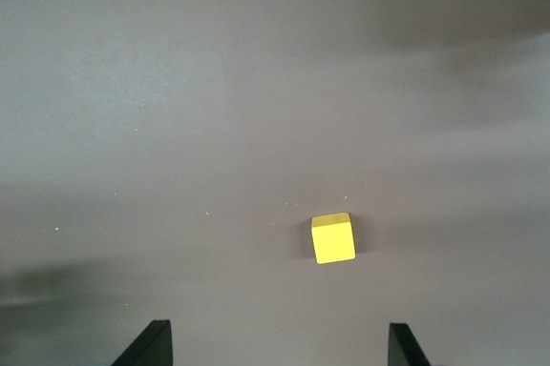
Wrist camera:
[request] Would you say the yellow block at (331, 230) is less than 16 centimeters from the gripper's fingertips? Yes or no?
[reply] no
